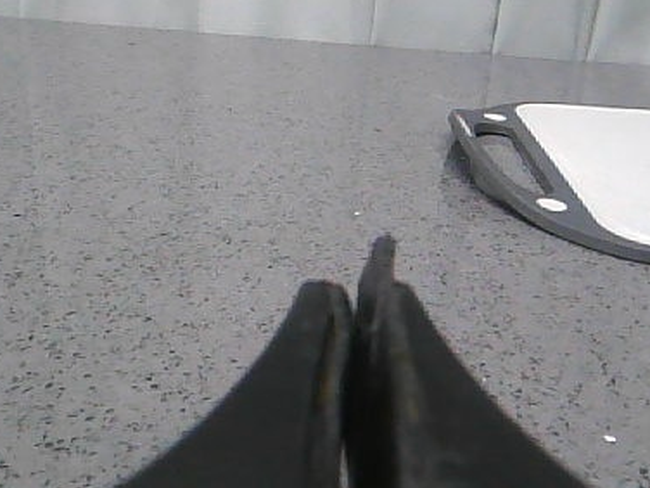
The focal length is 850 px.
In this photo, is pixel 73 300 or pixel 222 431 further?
pixel 73 300

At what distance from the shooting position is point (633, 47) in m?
0.79

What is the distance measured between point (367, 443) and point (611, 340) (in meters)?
0.25

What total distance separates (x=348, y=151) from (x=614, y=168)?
156 mm

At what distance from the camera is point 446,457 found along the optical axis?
73 millimetres

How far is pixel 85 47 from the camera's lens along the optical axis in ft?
2.25

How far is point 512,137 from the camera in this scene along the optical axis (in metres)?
0.54

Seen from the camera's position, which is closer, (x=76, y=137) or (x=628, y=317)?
(x=628, y=317)

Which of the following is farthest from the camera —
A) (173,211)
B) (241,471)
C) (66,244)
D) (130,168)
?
(130,168)

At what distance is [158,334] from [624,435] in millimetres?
163

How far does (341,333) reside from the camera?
0.11 meters

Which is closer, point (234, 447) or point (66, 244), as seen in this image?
point (234, 447)

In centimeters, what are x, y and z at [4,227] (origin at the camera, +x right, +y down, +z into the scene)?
(-14.1, -0.8, 38.3)

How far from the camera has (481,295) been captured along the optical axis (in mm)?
354

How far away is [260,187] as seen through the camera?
44.2 cm

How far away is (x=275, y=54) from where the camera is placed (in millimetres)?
711

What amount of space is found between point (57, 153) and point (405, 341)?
16.02 inches

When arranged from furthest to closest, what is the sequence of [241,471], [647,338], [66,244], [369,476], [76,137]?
[76,137] → [66,244] → [647,338] → [369,476] → [241,471]

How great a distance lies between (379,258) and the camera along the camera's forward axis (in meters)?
0.13

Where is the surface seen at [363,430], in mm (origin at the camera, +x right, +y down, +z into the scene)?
(5, 22, 103)

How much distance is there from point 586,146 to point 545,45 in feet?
0.94

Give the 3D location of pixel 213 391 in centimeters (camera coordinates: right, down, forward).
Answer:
(-3.6, 4.7, 28.6)

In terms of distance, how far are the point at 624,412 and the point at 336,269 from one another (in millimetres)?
132
